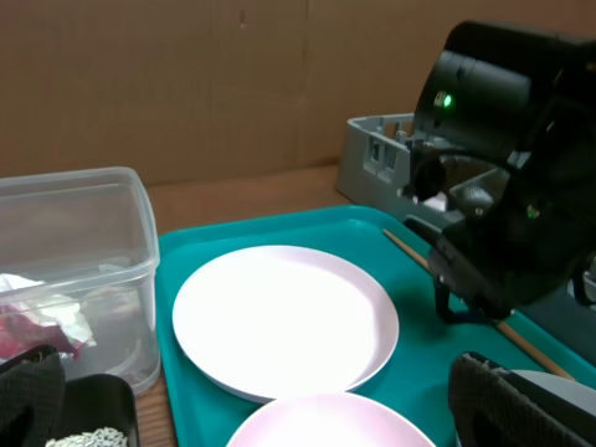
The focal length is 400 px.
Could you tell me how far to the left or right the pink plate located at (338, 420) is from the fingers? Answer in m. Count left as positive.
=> -0.047
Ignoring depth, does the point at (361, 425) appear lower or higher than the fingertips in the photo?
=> lower
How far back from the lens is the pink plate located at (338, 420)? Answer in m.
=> 0.233
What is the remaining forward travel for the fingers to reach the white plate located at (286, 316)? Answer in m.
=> 0.215
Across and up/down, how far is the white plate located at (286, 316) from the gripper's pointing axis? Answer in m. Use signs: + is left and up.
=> -0.025, -0.158
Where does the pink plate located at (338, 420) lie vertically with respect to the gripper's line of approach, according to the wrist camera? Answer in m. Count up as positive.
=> -0.133
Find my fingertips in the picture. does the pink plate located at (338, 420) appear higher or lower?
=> lower
